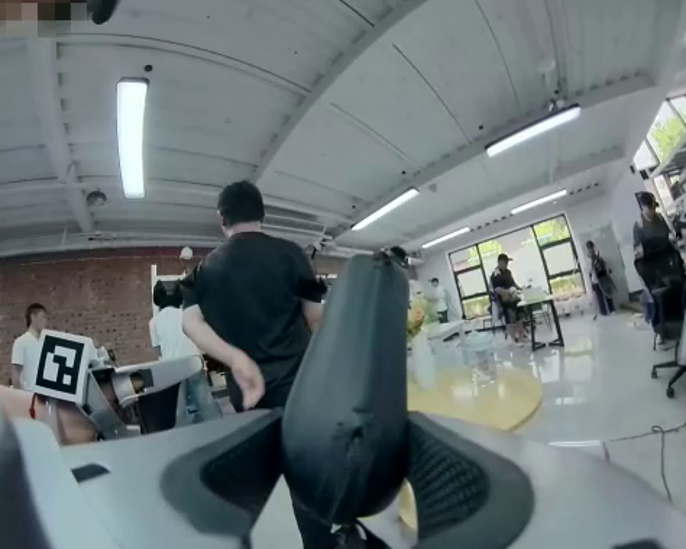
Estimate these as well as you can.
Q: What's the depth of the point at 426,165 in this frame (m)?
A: 2.974m
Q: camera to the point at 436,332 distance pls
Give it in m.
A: 1.691m
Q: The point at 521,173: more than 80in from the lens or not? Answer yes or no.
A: Yes
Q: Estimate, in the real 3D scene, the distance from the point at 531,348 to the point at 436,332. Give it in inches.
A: 100.9in
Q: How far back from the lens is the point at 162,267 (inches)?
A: 104.0in
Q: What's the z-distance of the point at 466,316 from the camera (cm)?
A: 548.5cm
